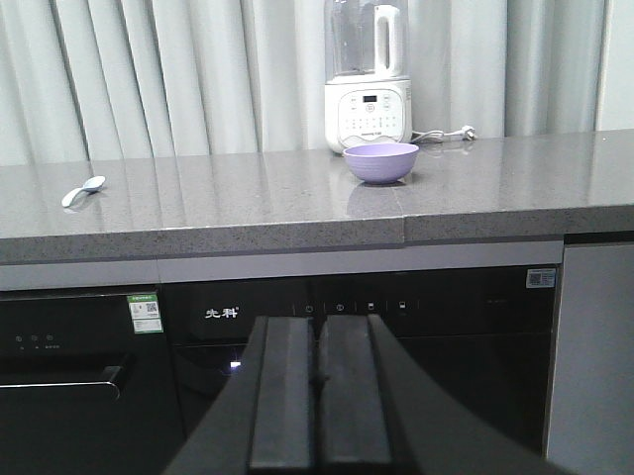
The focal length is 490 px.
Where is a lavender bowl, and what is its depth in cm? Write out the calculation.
Location: (379, 163)
Edge pixels: (347, 165), (414, 161)
Size in pixels = sqrt((414 - 347)^2 + (165 - 161)^2) = 67 px
Physical size ≈ 11.5 cm
Distance = focal length * physical size / size in pixels = 490 * 11.5 / 67 = 84.1 cm
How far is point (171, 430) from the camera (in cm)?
82.2
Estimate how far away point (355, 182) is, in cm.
90.5
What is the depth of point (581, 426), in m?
0.790
